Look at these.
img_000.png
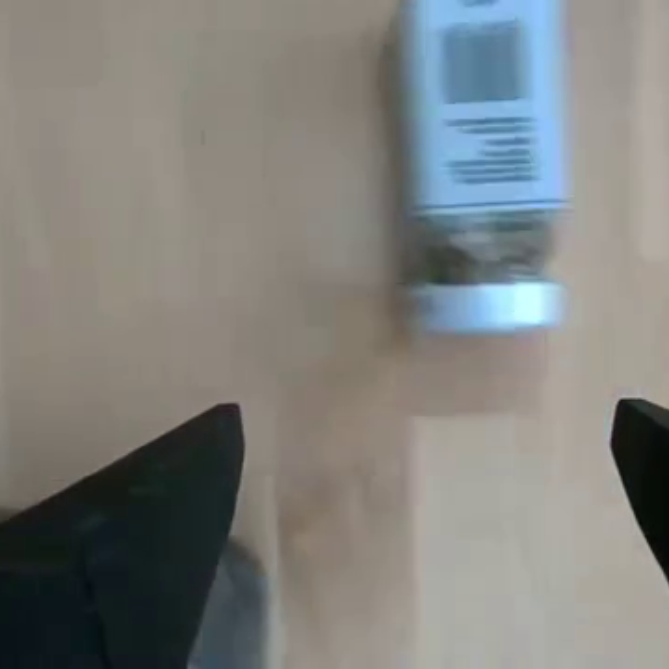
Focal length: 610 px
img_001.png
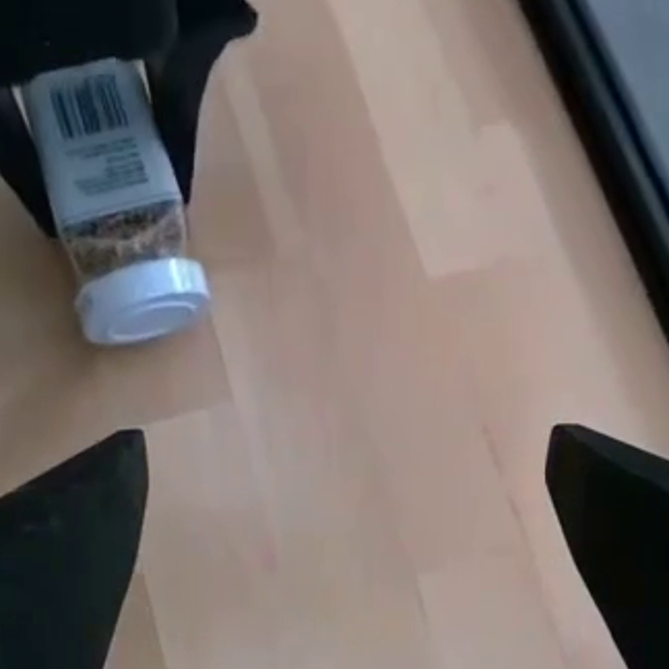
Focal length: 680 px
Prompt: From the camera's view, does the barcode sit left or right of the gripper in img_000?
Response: right

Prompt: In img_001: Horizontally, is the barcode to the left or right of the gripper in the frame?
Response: left

